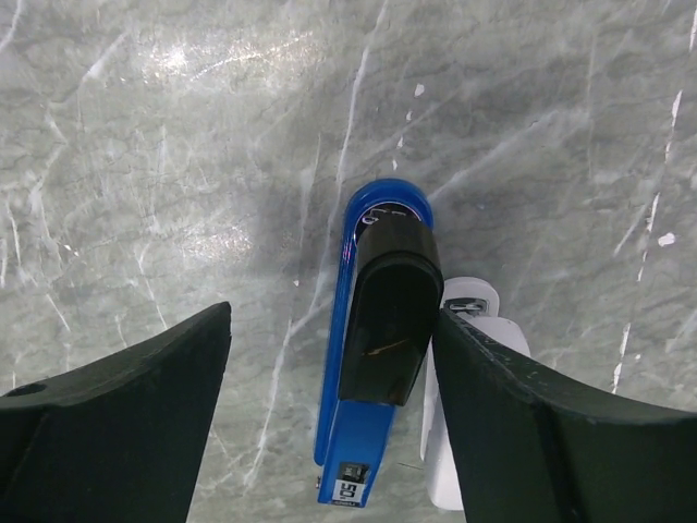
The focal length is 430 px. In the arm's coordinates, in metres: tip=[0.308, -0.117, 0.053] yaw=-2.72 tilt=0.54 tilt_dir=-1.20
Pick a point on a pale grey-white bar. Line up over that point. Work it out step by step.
Pale grey-white bar: at (471, 303)
Going straight down, the gripper lands at: (332, 270)
Offset right in the image ≈ 0.061 m
Offset up in the image ≈ -0.013 m
Image right, in the arm's axes = (cos(yaw), sin(yaw)) = (cos(-2.72), sin(-2.72)) = (-0.912, -0.409)
Image up, in the arm's axes = (-sin(yaw), cos(yaw)) = (0.409, -0.912)
Move = offset right × image right + offset up × image up = 0.061 × (-0.912, -0.409) + (-0.013) × (0.409, -0.912) = (-0.061, -0.013) m
Goal = tip + move = (0.308, -0.117) + (-0.061, -0.013) = (0.247, -0.130) m
Distance to move = √((-0.061)² + (-0.013)²) = 0.062 m
Lined up before the move (within 0.02 m)? 0.062 ≥ 0.02, so no
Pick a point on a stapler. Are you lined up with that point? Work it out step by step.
Stapler: at (376, 360)
Going straight down, the gripper lands at: (332, 270)
Offset right in the image ≈ 0.015 m
Offset up in the image ≈ -0.010 m
Image right, in the arm's axes = (cos(yaw), sin(yaw)) = (cos(-2.72), sin(-2.72)) = (-0.912, -0.409)
Image up, in the arm's axes = (-sin(yaw), cos(yaw)) = (0.409, -0.912)
Move = offset right × image right + offset up × image up = 0.015 × (-0.912, -0.409) + (-0.010) × (0.409, -0.912) = (-0.018, 0.003) m
Goal = tip + move = (0.308, -0.117) + (-0.018, 0.003) = (0.290, -0.114) m
Distance to move = √((-0.018)² + 0.003²) = 0.018 m
Lined up (within 0.02 m)? 0.018 < 0.02, so yes
